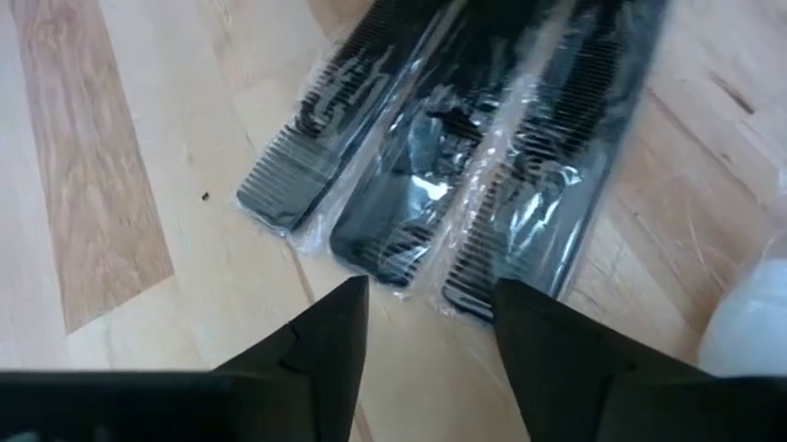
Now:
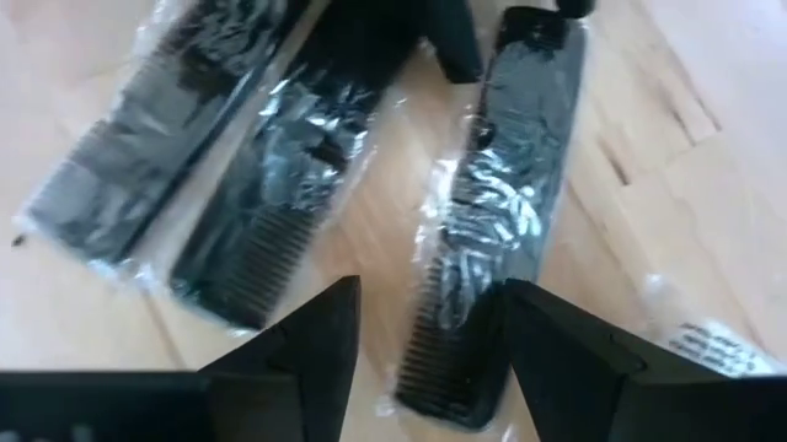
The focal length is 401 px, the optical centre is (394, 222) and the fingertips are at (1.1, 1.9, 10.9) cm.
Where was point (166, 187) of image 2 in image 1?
[334, 169]
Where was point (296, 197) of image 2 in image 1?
[436, 164]
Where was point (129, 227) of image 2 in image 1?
[306, 202]
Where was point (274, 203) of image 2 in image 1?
[417, 171]
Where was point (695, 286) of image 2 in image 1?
out of view
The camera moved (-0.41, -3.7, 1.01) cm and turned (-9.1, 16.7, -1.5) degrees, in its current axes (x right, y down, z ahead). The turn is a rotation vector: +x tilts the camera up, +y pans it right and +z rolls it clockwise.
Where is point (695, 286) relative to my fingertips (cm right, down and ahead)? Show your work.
Same point in image 1: out of view, so can't triangulate
Depth ≈ 11.9 cm
Right of the camera = (x - centre x) × depth / focal length = (695 - 394) × 11.9 / 401 = 8.9 cm
Down from the camera = (y - centre y) × depth / focal length = (286 - 222) × 11.9 / 401 = 1.9 cm
From the fingertips = (right, down, depth) - fingertips = (8.9, 1.9, 11.9) - (1.1, 1.9, 10.9) = (7.8, 0.0, 1.0) cm
Between the fingers? no
